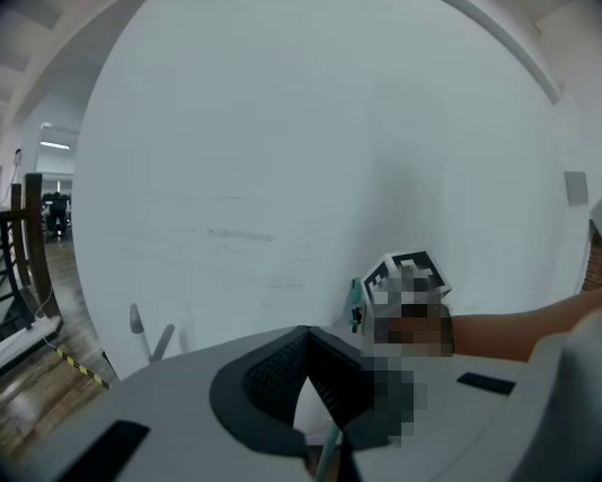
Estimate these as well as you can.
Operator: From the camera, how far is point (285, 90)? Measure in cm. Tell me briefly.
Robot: Roughly 27.3 centimeters.
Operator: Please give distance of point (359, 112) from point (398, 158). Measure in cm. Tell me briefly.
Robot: About 12.2 centimeters, straight-line.
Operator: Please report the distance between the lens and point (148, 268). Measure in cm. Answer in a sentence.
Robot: It's 34.2 centimeters away.
